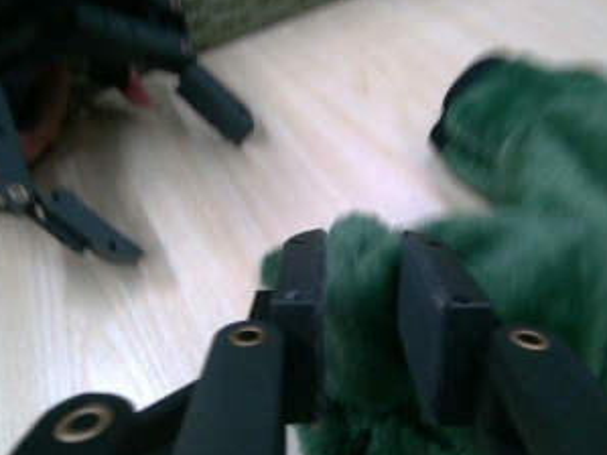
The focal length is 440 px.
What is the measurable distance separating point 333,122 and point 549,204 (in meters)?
0.127

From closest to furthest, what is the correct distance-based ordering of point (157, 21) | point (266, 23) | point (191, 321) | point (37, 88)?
point (191, 321) < point (157, 21) < point (37, 88) < point (266, 23)

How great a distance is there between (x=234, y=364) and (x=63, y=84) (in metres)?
0.233

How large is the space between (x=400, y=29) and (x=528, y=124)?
153 millimetres

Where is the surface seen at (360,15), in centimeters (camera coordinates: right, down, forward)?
(3.7, -13.9, 28.8)

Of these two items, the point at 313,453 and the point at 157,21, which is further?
the point at 157,21

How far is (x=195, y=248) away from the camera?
0.194 m

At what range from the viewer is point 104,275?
0.192 m

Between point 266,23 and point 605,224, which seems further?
point 266,23

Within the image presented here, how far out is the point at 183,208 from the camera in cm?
20.9

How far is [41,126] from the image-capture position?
0.737 feet

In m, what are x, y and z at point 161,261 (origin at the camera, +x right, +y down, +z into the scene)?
(-0.061, 0.015, 0.193)

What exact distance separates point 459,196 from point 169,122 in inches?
6.29

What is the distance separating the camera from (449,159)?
0.628ft

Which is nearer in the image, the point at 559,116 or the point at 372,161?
the point at 559,116

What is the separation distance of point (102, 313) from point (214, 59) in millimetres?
173

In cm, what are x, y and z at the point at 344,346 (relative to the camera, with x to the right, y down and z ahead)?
(0.9, 2.7, 10.0)

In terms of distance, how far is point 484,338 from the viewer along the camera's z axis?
71mm

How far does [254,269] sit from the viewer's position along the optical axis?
183mm

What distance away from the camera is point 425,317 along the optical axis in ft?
0.260

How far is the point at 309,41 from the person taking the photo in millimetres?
277

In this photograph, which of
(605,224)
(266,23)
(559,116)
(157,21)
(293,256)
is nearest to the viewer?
(293,256)

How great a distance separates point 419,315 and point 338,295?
22 mm
